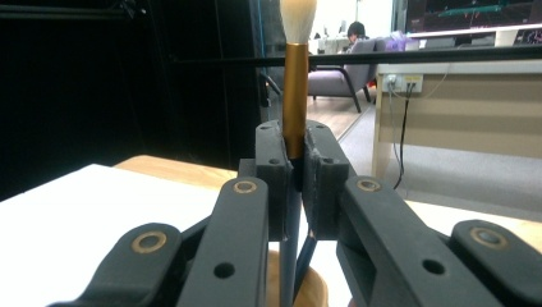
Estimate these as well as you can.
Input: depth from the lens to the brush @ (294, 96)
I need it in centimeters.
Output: 10.1 cm
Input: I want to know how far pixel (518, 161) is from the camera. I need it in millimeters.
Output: 1834 mm
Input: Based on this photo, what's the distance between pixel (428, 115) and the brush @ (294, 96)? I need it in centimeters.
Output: 139.9 cm
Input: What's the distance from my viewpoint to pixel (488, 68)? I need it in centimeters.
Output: 109.2 cm
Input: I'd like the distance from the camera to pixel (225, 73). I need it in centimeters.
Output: 131.6 cm
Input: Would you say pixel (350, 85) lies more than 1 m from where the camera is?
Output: yes
